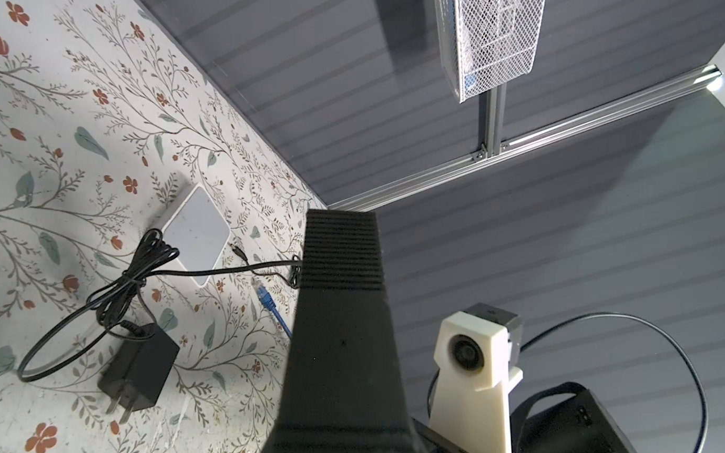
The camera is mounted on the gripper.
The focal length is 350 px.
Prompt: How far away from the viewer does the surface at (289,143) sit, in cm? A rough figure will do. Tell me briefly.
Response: The distance between the lens and the surface at (289,143) is 76 centimetres.

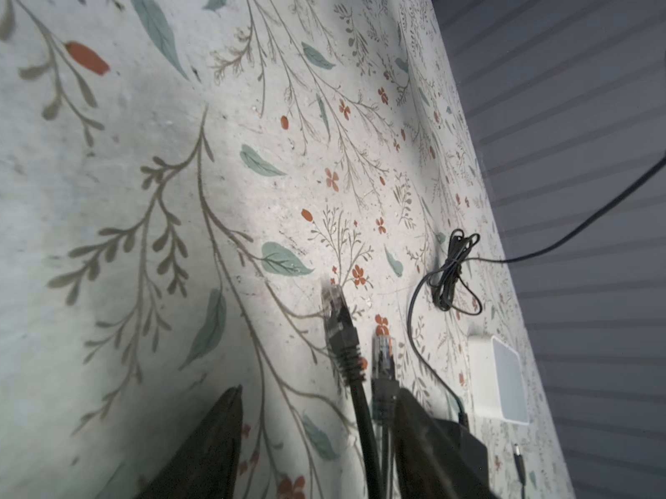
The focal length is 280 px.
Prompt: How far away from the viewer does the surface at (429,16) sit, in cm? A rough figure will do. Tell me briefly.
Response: The distance between the lens and the surface at (429,16) is 48 centimetres.

